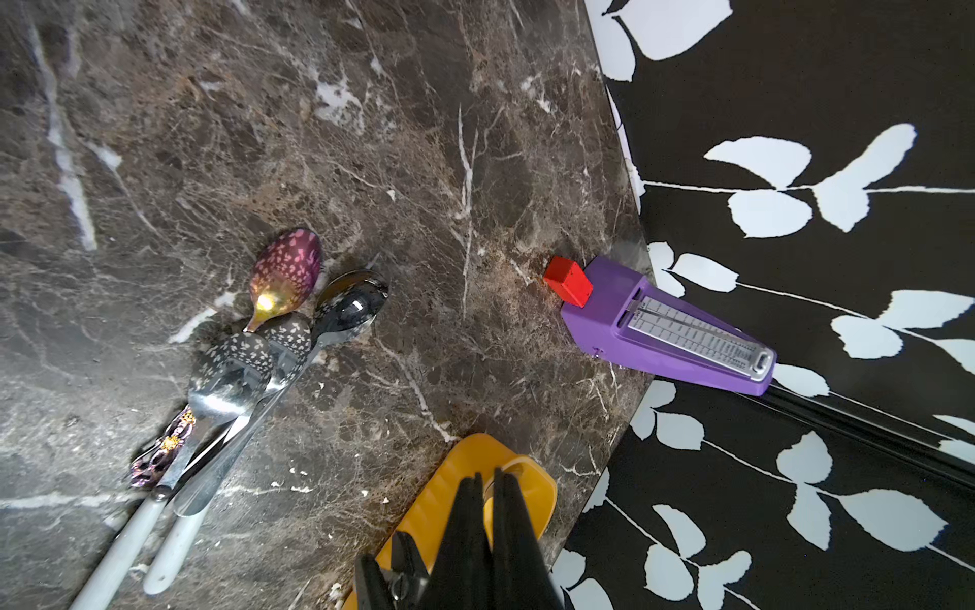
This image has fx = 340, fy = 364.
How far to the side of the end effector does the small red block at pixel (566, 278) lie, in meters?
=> Right by 0.095 m
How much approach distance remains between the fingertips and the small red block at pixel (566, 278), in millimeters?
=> 276 mm
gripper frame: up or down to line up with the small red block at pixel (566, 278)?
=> Down
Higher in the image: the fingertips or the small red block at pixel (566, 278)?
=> The small red block at pixel (566, 278)
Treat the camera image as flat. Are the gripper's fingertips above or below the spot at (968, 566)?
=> Above
